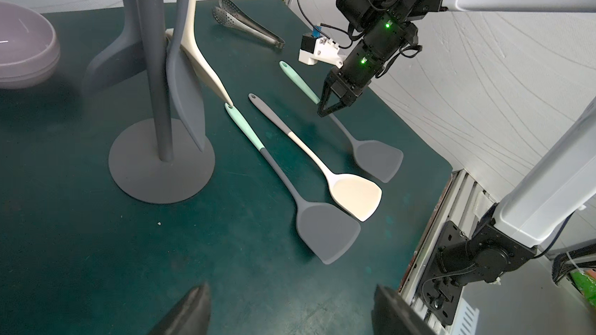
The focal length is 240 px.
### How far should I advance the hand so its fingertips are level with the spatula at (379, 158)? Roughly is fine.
Approx. 15 inches.

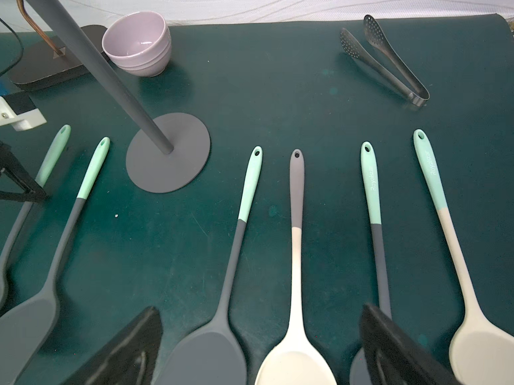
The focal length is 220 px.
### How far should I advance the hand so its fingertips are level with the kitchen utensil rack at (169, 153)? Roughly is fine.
Approx. 11 inches.

